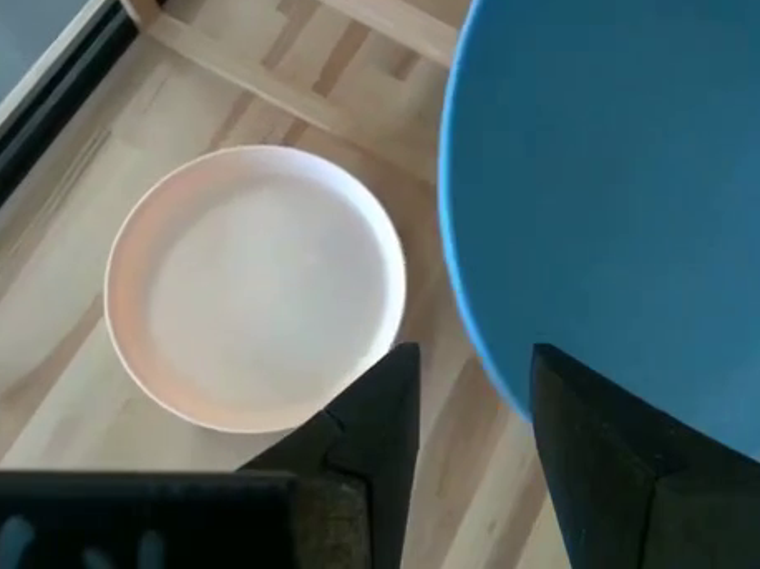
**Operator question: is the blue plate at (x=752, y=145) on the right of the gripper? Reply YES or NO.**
YES

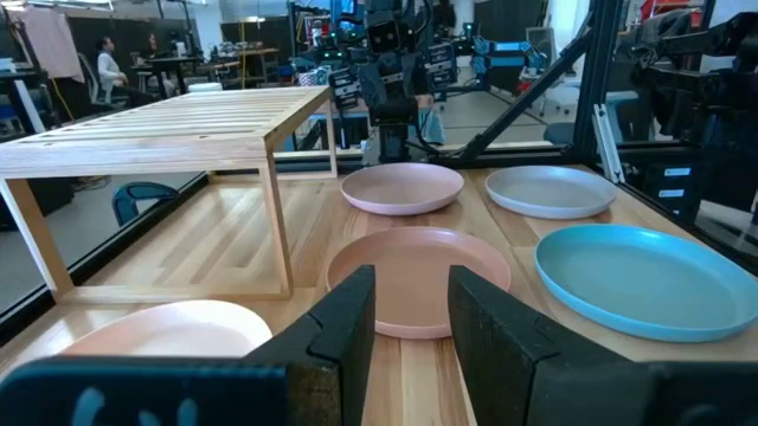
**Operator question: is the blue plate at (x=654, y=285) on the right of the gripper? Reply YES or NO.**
YES

